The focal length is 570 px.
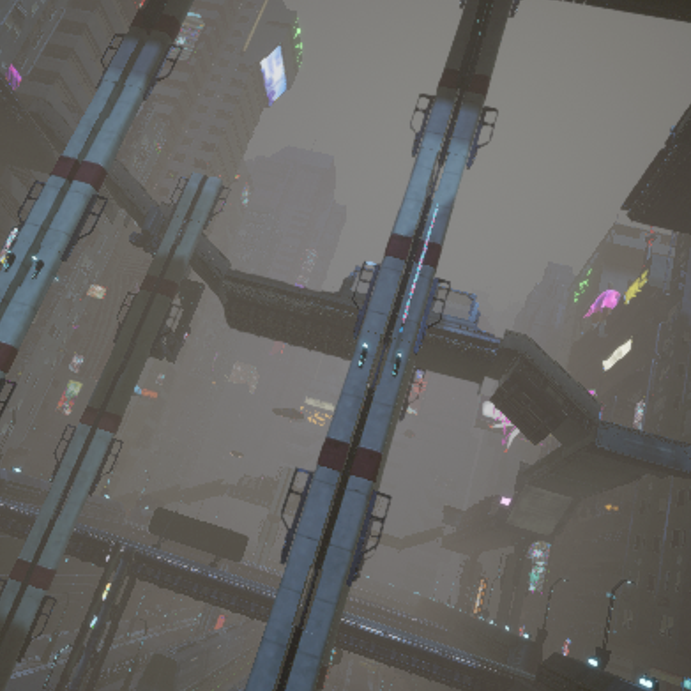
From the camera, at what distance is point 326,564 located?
62.1 feet

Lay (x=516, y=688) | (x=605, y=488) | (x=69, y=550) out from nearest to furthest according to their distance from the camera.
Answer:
(x=516, y=688)
(x=69, y=550)
(x=605, y=488)

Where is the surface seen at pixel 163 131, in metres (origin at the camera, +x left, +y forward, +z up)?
(24.38, 77.70, 28.01)

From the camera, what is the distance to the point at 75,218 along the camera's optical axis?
24950mm

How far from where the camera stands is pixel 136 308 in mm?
35150

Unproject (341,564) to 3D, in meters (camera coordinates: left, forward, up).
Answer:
(0.14, 18.92, -7.64)

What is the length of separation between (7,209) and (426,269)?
44062 mm

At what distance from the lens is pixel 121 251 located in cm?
7682

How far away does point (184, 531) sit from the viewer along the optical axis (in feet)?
139

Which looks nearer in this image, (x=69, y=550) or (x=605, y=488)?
(x=69, y=550)

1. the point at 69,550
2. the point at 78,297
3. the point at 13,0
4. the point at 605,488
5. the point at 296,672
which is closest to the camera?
the point at 296,672

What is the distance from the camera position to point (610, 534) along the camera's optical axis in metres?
56.0

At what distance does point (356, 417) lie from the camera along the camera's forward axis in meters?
20.9

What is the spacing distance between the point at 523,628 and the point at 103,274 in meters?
71.2

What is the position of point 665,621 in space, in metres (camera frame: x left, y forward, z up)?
(-21.75, 37.42, -18.94)

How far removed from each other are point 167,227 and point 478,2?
913 inches

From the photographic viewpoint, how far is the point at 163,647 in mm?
63160

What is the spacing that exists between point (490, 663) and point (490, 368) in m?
19.0

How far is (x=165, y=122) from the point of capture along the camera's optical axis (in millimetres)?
82515

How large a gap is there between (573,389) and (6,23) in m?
52.3

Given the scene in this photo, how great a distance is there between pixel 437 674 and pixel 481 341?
20599 mm

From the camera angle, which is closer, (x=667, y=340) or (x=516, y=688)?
(x=516, y=688)

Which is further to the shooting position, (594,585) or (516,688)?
(594,585)
